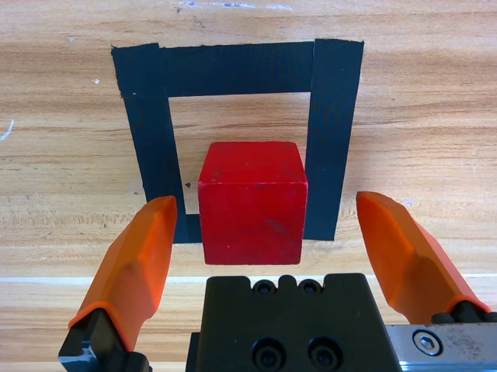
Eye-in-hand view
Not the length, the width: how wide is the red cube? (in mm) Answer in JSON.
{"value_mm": 38}
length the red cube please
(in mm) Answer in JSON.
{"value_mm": 54}
